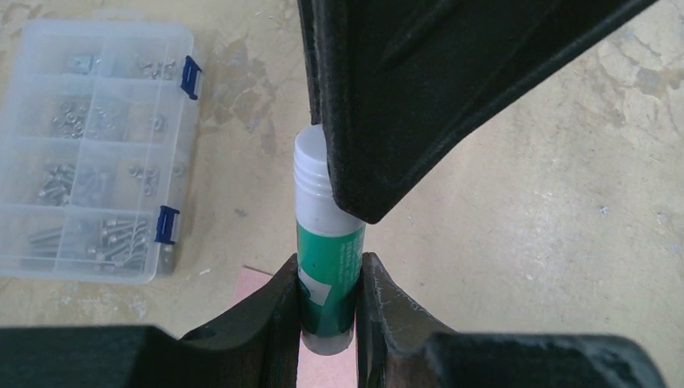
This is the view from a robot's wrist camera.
Check whether point (681, 65) lies at a greater depth than point (405, 92).
A: Yes
B: No
Answer:
A: Yes
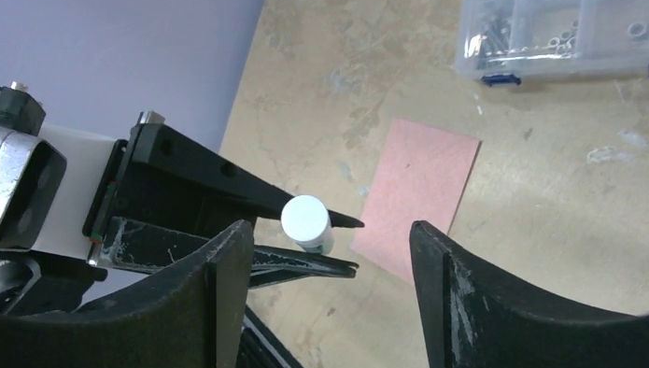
Check whether point (20, 269) lies at a greater depth than point (191, 50).
A: Yes
B: No
Answer:
B: No
